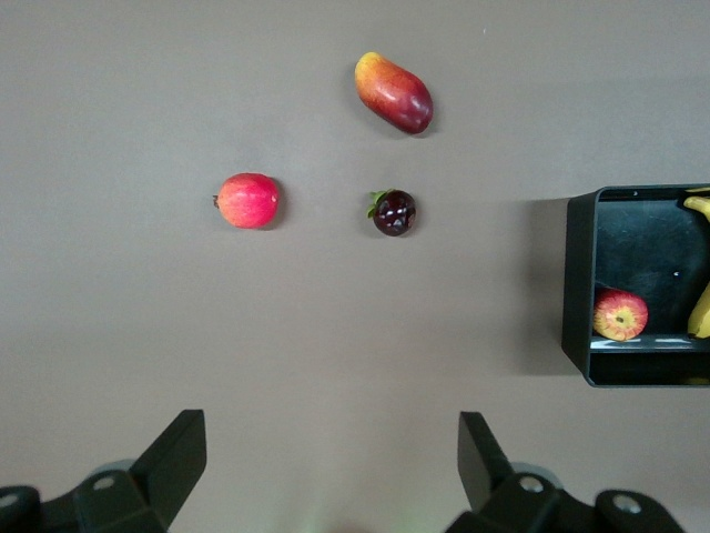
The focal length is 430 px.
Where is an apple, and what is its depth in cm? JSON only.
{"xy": [619, 310], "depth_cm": 53.7}
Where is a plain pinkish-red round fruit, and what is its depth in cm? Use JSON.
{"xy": [247, 199], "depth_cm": 55.5}
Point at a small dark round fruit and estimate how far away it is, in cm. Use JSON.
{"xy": [395, 208], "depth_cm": 56.0}
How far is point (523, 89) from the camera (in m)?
0.576
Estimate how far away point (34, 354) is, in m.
0.680
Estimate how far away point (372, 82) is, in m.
0.539
